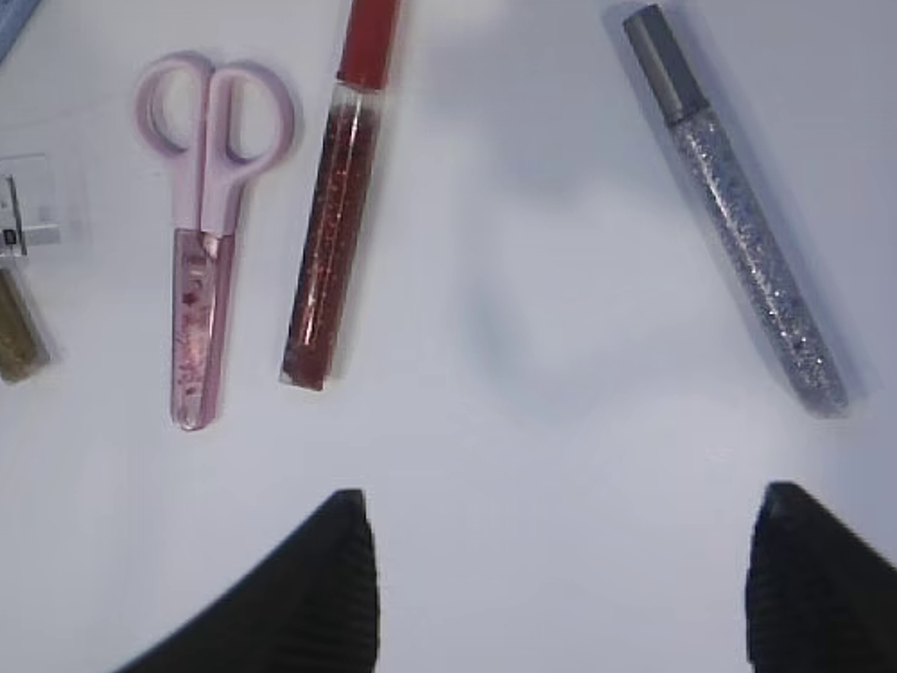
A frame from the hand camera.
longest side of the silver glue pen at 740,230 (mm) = 128
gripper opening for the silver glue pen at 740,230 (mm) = 13
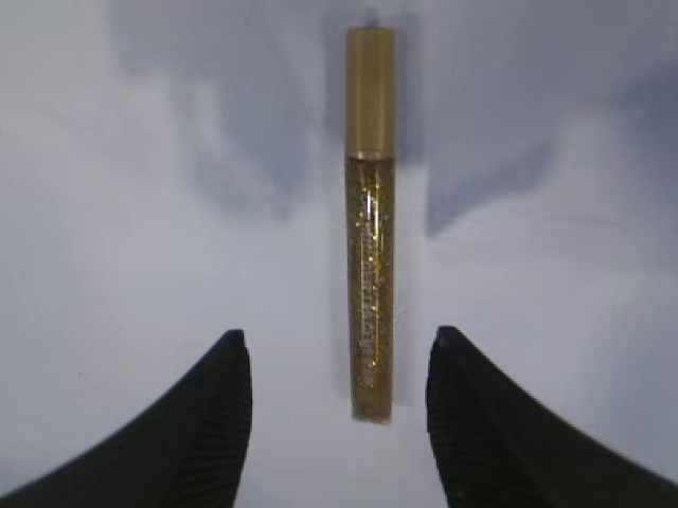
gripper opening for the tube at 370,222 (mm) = 14
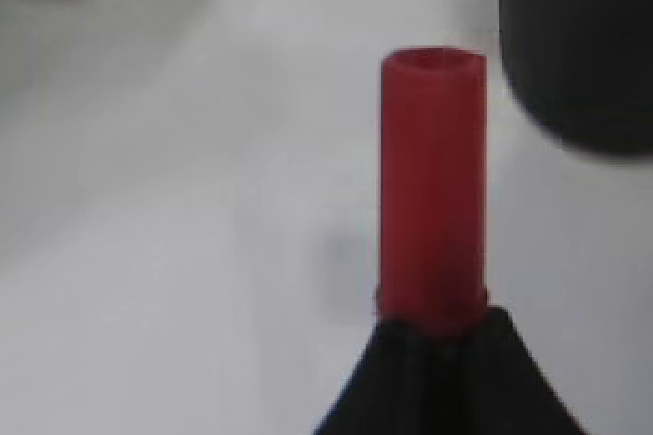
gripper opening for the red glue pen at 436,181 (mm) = 12
